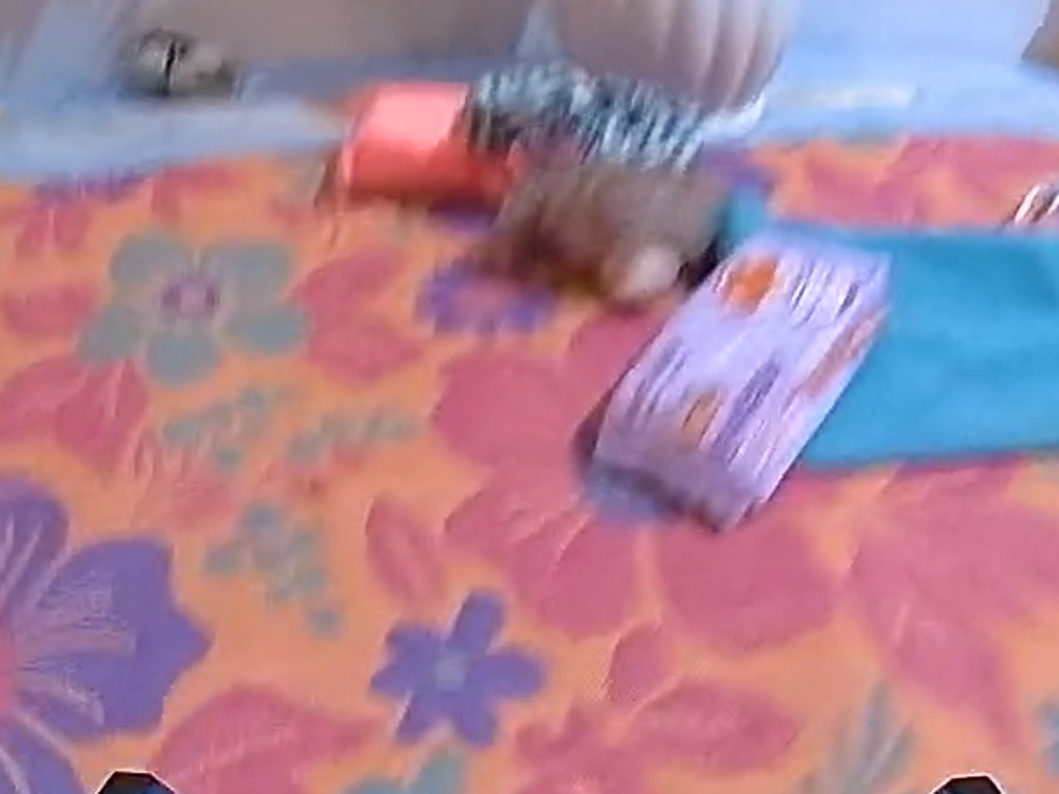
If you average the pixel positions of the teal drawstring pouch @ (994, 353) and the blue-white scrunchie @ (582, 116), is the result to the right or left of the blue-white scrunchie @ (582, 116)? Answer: Right.
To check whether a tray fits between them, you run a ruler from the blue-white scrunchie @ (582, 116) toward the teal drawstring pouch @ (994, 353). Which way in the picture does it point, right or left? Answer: Right.
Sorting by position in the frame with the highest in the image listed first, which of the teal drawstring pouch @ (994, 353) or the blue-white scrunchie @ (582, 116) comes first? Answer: The blue-white scrunchie.
